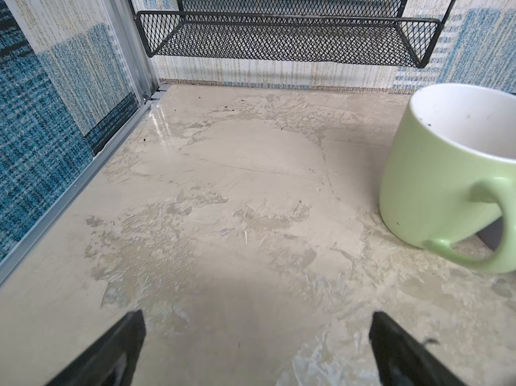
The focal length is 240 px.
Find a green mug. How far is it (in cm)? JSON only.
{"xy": [454, 160], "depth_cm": 13.4}
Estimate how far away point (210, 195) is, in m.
0.247
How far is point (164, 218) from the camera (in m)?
0.229
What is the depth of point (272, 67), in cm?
41.7
